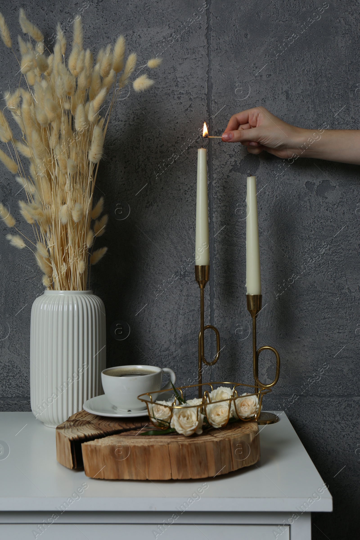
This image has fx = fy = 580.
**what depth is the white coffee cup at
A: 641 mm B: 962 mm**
B

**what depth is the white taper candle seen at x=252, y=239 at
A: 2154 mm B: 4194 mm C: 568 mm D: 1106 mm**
D

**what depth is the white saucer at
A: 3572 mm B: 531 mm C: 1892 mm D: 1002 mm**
D

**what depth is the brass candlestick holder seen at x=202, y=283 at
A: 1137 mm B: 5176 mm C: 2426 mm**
A

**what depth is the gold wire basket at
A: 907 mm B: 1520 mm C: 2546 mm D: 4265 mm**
A

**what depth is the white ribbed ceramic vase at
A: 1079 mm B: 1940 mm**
A

